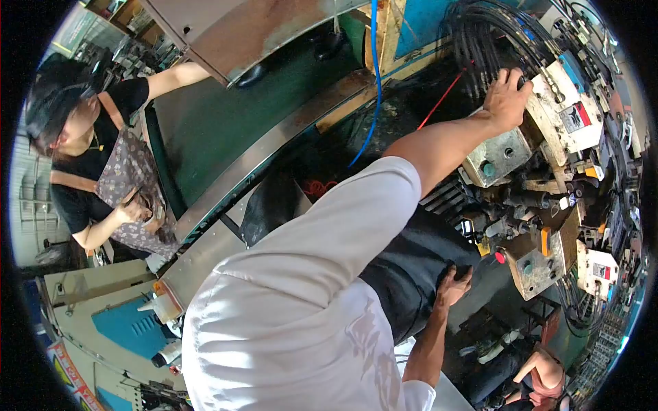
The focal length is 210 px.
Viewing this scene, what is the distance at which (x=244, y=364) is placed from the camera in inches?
4.29

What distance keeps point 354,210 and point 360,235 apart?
25 millimetres

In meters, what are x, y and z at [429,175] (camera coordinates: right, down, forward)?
(0.125, -0.034, 0.258)

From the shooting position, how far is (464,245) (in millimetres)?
1025

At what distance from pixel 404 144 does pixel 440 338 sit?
0.470 meters

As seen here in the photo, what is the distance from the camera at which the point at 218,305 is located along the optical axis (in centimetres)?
12.3

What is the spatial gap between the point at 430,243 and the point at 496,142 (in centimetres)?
40.5

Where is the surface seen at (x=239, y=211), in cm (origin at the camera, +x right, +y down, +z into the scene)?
(-33.7, 3.8, 69.3)

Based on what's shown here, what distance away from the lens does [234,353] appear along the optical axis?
11.0cm

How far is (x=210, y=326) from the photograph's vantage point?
11.5 centimetres

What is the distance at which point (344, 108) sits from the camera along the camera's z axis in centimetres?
71.1

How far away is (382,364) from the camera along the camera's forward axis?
11.85 inches

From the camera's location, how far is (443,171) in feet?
0.892

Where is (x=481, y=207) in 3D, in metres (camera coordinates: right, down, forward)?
(0.820, 0.037, 0.975)

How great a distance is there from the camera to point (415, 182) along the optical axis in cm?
23.2
